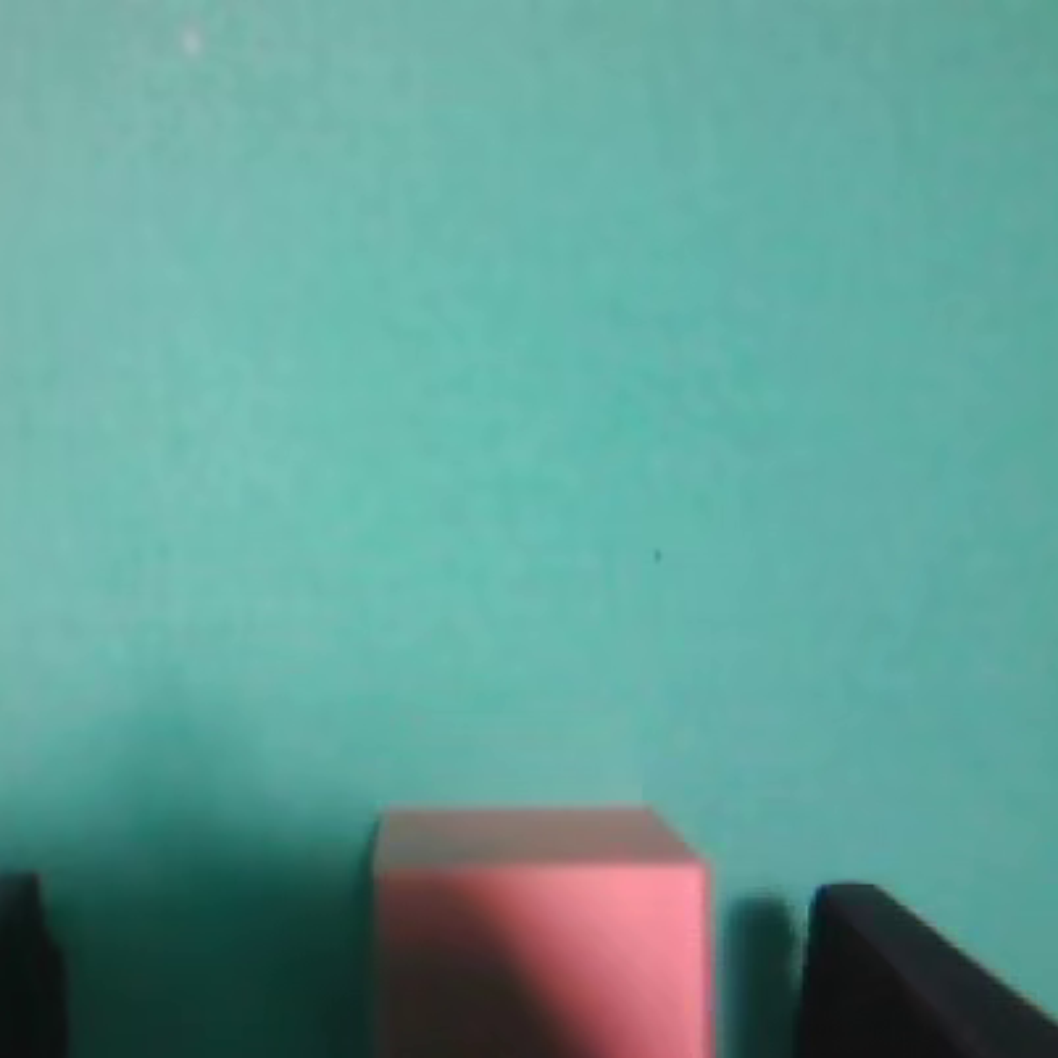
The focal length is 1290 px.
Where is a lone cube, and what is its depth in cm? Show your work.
Position in the image: (543, 1017)
Opposite edges: (375, 1013), (711, 1013)
Apparent size = 711 − 375 = 336 px
True size ≈ 3.0 cm
Depth = focal length × true size ÷ apparent size = 1290 × 3.0 ÷ 336 = 11.5 cm
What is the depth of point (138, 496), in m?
0.14
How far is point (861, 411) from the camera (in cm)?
14.0
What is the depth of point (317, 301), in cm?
13.9
